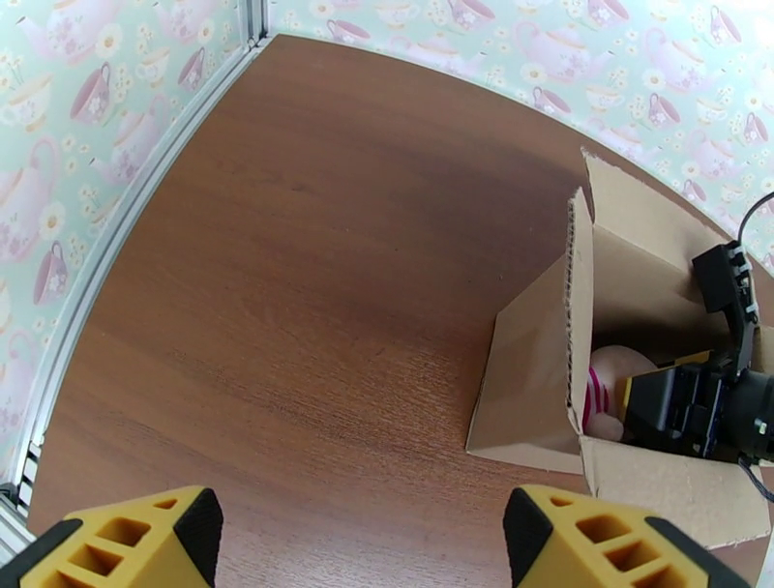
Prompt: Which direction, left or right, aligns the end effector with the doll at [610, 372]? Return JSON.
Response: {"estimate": "right"}

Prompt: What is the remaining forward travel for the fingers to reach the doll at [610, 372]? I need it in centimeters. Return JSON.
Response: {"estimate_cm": 15.0}

